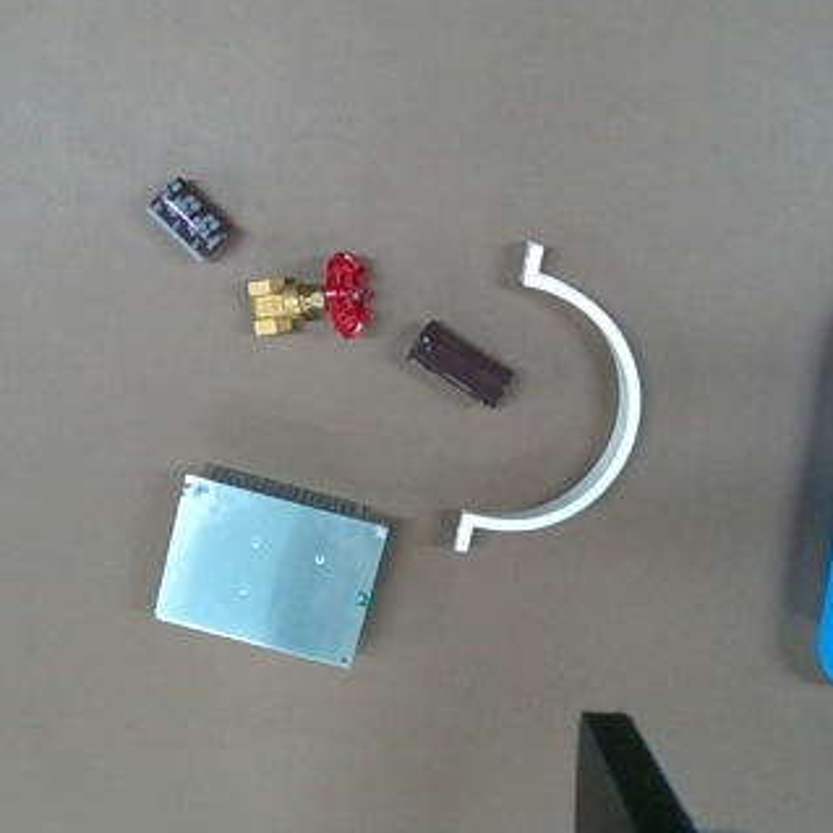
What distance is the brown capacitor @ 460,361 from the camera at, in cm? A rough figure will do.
62
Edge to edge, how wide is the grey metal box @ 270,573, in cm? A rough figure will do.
13
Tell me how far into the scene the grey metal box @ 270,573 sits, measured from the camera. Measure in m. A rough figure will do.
0.64
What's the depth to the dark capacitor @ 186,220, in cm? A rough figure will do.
61
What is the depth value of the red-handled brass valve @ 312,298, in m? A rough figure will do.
0.62
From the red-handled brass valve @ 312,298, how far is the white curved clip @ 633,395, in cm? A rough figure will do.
20
